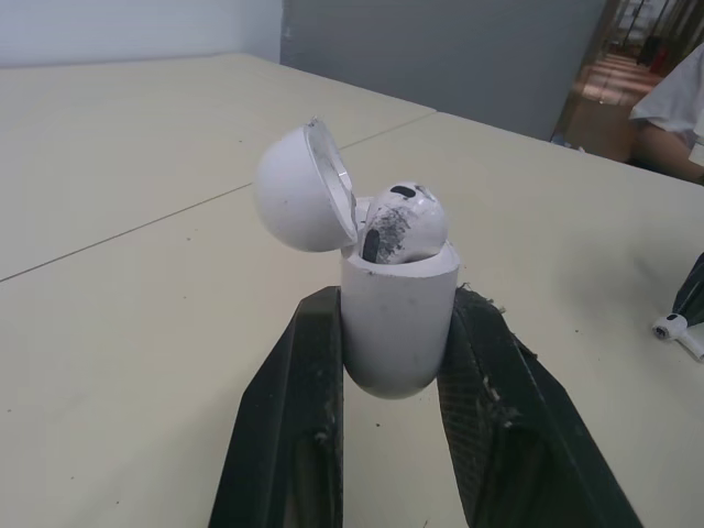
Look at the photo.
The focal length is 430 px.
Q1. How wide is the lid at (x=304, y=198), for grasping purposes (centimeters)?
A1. Roughly 1.6 centimetres.

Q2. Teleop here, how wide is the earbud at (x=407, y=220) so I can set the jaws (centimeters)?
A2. The earbud at (x=407, y=220): about 1.4 centimetres.

